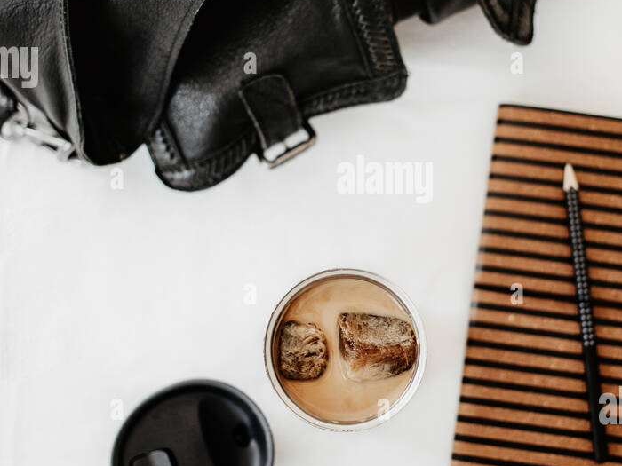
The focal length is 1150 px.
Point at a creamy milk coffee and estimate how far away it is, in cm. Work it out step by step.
Location: (345, 350)
Edges: (338, 274), (352, 425)
Apparent span = √((352 − 338)² + (425 − 274)²) = 152 px
True span ≈ 8.2 cm
Distance = focal length × true span ÷ apparent span = 1150 × 8.2 ÷ 152 = 62.0 cm
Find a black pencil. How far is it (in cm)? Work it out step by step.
Location: (586, 312)
Edges: (569, 167), (601, 461)
Apparent span = √((601 − 569)² + (461 − 167)²) = 296 px
True span ≈ 16.9 cm
Distance = focal length × true span ÷ apparent span = 1150 × 16.9 ÷ 296 = 65.7 cm
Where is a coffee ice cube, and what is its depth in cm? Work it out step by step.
Location: (374, 346)
Edges: (338, 337), (415, 353)
Apparent span = √((415 − 338)² + (353 − 337)²) = 79 px
True span ≈ 4.2 cm
Distance = focal length × true span ÷ apparent span = 1150 × 4.2 ÷ 79 = 61.1 cm
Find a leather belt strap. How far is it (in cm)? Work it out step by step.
Location: (275, 119)
Edges: (259, 75), (289, 157)
Apparent span = √((289 − 259)² + (157 − 75)²) = 87 px
True span ≈ 4.6 cm
Distance = focal length × true span ÷ apparent span = 1150 × 4.6 ÷ 87 = 60.8 cm
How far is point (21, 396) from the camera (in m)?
0.67
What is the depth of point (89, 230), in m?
0.67
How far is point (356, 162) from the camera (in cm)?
66.8
